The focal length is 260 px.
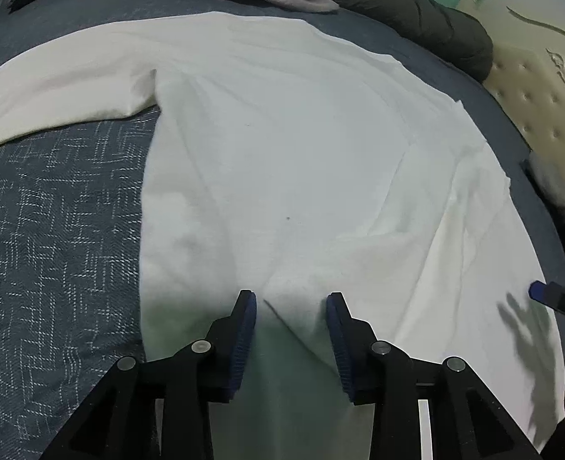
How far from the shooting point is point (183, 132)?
0.404 feet

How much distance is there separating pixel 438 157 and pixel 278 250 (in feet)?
0.714

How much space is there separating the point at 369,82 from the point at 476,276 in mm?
240

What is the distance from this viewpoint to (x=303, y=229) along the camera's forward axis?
0.451 ft

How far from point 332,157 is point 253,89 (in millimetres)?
80

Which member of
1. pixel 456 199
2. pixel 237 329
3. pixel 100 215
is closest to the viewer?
pixel 237 329

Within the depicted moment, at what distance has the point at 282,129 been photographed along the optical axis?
0.540 ft

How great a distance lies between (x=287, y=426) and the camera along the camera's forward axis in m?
0.087

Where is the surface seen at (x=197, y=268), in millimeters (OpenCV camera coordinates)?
(-37, 17, 107)

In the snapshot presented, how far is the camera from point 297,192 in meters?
0.147

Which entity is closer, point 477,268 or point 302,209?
point 302,209

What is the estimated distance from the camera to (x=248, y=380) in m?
0.096

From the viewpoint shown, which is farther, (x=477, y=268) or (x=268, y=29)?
(x=268, y=29)

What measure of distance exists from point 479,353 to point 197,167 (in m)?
0.237

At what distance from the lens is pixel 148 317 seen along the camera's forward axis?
0.092m

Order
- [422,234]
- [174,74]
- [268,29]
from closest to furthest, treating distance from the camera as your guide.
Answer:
[174,74]
[422,234]
[268,29]

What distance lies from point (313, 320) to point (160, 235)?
3.17 inches

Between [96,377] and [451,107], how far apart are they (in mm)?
551

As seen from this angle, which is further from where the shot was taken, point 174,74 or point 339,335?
point 174,74

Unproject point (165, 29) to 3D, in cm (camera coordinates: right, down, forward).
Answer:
(-12.0, -20.2, 18.0)

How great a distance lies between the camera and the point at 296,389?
0.098 metres

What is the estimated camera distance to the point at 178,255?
0.344ft

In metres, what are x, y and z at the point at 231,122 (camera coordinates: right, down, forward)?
(-0.032, -0.067, 0.149)
